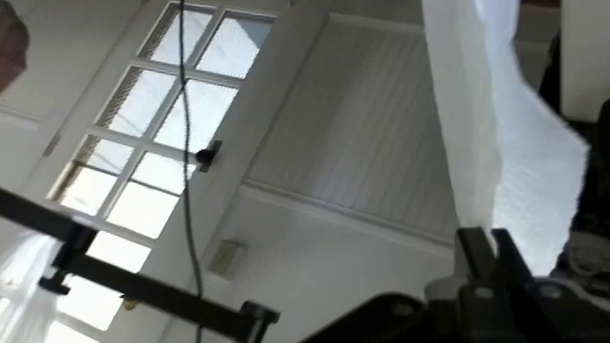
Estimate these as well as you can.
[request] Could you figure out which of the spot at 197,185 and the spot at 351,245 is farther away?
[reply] the spot at 197,185
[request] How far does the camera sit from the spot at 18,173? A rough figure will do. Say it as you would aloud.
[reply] nine feet
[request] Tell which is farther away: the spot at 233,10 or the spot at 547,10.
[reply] the spot at 233,10
